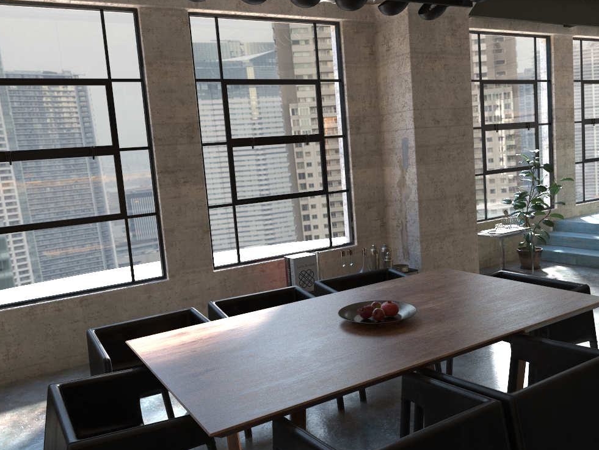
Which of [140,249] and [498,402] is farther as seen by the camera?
[140,249]

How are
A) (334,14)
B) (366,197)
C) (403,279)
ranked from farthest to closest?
1. (366,197)
2. (334,14)
3. (403,279)

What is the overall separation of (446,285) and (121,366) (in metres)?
2.17

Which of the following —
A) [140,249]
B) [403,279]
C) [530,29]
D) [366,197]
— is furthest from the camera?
[530,29]

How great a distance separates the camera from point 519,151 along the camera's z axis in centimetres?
774

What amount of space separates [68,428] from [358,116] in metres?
4.87

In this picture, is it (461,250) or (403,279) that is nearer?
(403,279)

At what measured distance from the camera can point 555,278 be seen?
654 centimetres

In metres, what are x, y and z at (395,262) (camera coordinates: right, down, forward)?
(1.15, 0.45, 6.46)

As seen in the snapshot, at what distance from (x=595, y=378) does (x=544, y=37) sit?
6.91 m

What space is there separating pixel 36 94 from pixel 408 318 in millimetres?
3651

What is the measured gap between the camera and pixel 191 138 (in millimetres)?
5230

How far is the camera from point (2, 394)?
4.32m

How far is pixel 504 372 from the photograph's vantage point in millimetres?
3989

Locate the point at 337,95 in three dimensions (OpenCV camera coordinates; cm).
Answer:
(43, -146, 613)

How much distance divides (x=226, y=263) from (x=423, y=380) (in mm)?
3519

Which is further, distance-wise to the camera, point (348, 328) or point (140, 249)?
point (140, 249)

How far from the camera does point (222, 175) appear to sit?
5496mm

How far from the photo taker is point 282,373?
2.36 meters

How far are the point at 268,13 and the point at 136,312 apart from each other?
3233 mm

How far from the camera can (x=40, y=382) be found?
4521 millimetres

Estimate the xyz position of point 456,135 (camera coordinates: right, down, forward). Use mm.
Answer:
(1801, -1027, 6214)

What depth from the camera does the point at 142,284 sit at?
5.11m
